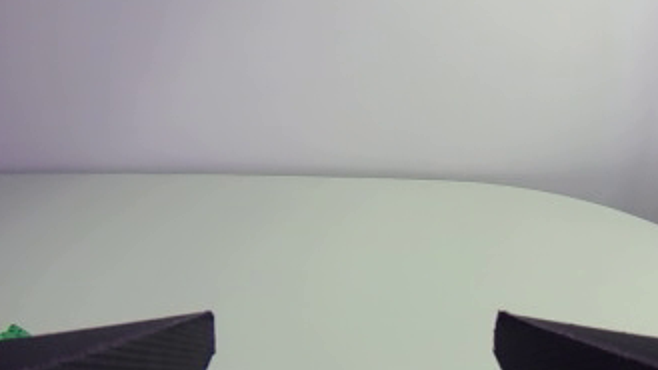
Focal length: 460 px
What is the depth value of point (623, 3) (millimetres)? ~611 millimetres
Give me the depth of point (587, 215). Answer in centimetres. ~63 centimetres
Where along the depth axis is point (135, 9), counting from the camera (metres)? ~0.72 metres
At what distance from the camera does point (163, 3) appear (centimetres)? ~71 centimetres
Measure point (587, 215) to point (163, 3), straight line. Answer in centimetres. ~78 centimetres
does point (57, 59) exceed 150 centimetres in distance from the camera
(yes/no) no
